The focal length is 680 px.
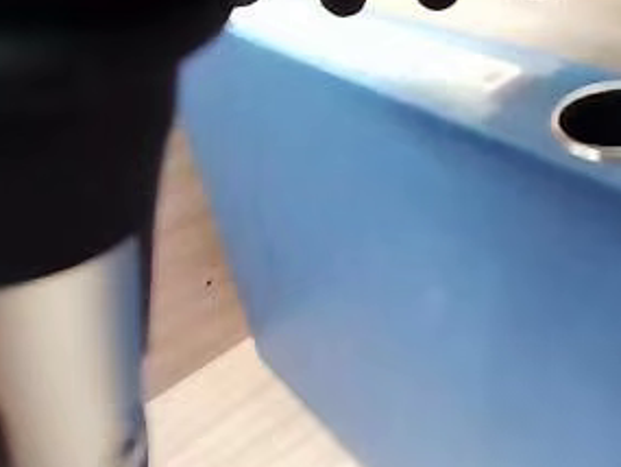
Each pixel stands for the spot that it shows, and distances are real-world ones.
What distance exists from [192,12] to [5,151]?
0.066 feet

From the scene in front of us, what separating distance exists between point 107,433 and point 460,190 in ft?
0.407

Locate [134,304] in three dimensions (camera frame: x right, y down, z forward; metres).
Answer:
(-0.019, 0.008, 0.076)

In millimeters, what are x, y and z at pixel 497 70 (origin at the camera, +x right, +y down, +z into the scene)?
(51, -44, 185)

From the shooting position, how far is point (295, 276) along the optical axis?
282 mm

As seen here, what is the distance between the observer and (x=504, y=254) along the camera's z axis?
0.179 metres

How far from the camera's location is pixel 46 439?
0.250 ft

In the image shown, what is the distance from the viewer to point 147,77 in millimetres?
61

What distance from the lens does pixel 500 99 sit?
0.564 ft

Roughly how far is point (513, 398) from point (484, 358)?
0.045 ft

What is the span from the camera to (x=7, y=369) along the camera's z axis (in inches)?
2.77

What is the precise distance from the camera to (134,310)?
7.7 cm

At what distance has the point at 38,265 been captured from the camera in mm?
65

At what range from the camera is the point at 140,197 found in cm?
7.0

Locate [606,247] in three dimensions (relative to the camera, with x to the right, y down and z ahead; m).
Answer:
(0.064, 0.003, 0.150)
